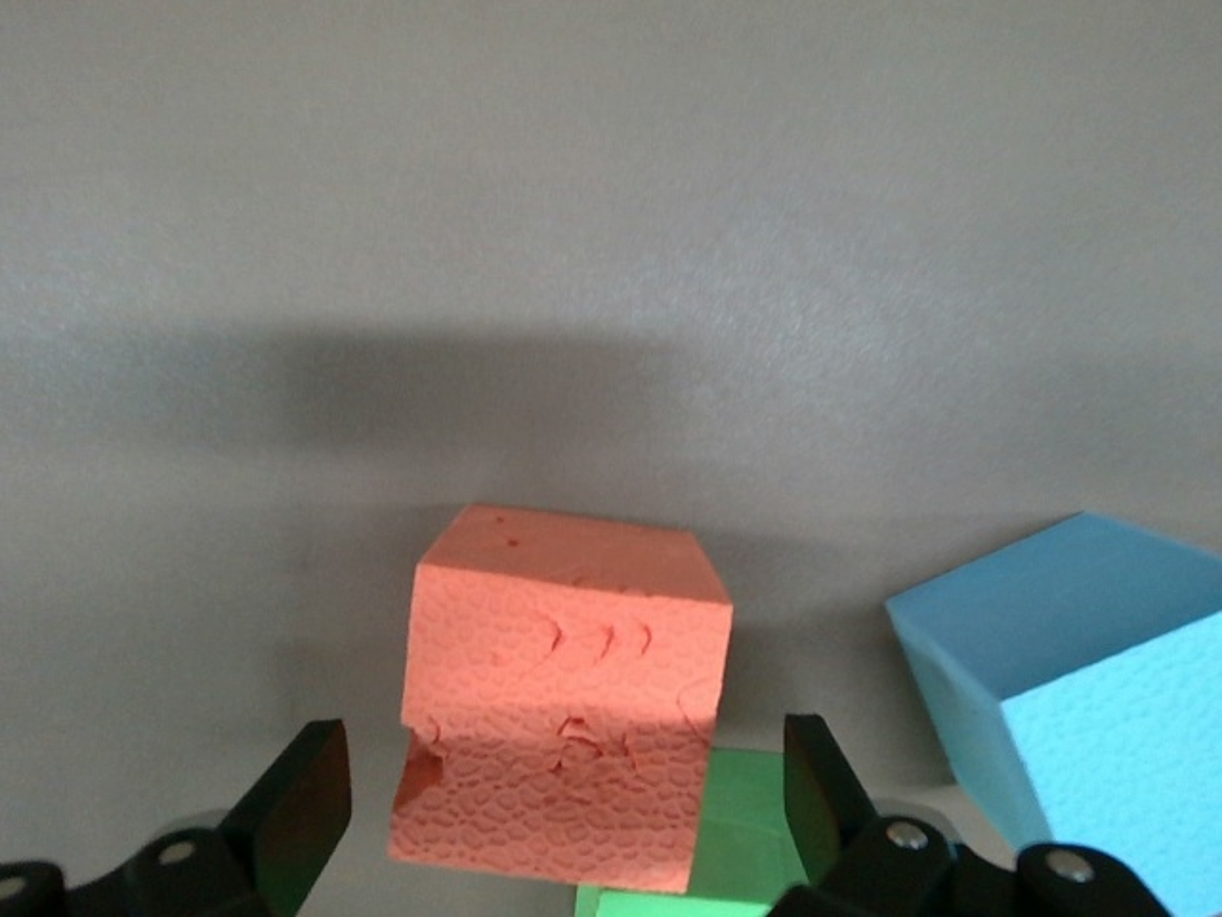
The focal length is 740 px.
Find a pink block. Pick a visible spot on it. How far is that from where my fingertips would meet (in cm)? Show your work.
Where the fingertips would meet: pixel (566, 730), depth ~ 16.4 cm
Pink block: pixel (569, 635), depth ~ 13.3 cm
Ahead = object depth - fingertip depth = 13.3 - 16.4 = -3.1 cm
Right of the fingertips ~ 0.3 cm
Down from the fingertips ~ -2.9 cm
Distance = sqrt(ahead**2 + right**2 + down**2) = sqrt((-3.1)**2 + 0.3**2 + (-2.9)**2) = 4.3 cm
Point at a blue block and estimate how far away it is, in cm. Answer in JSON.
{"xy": [1066, 650], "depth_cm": 14.8}
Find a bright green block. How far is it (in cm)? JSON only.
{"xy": [745, 868], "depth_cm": 15.6}
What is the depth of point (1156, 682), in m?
0.139
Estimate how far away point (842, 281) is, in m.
0.183
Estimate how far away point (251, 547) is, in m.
0.189
